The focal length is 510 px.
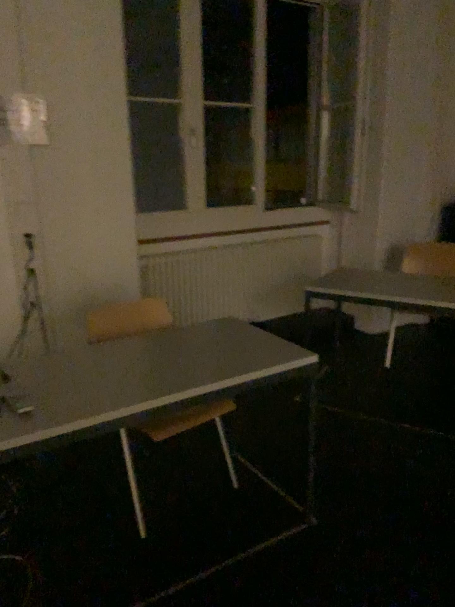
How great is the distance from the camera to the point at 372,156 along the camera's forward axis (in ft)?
13.0

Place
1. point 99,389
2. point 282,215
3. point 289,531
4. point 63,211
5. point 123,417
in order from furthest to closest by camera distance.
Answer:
point 282,215 → point 63,211 → point 289,531 → point 99,389 → point 123,417

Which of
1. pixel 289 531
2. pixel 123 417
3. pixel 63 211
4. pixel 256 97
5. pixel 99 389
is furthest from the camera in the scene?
pixel 256 97

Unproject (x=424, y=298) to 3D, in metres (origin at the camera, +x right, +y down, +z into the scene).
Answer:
(1.09, 0.01, 2.81)

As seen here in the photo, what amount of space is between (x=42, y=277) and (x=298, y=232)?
2273 millimetres

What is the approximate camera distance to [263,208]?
4.08 metres

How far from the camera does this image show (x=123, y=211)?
2.83 metres

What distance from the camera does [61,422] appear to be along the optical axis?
1.44 metres

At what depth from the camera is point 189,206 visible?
3.69 meters

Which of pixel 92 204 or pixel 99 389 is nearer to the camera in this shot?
pixel 99 389

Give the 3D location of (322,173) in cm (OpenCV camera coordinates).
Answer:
(82, -105, 433)

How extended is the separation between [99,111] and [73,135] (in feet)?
0.62

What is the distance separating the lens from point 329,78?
4.12 metres

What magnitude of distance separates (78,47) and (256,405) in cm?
216

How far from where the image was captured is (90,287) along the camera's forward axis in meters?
2.82

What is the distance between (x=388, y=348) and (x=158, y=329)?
7.43 feet

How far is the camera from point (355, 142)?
3.99 m

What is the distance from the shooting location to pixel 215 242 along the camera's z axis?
12.2 ft

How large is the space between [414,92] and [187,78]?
71.5 inches

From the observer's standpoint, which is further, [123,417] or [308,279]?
[308,279]

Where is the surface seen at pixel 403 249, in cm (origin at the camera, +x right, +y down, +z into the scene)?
(147, -40, 422)

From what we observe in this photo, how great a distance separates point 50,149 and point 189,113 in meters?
1.27
